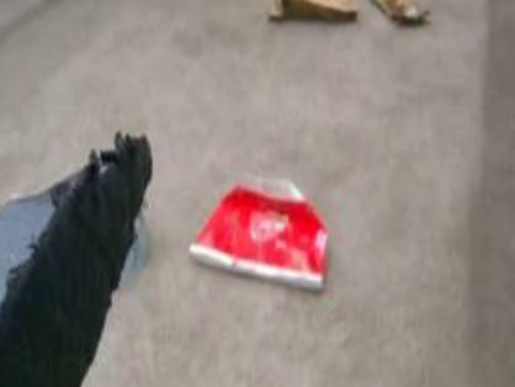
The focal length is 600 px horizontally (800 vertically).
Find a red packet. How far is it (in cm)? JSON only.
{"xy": [265, 231], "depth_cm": 73.7}
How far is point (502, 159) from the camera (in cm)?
91.8
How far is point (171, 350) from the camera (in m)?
0.648
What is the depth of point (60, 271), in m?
0.087
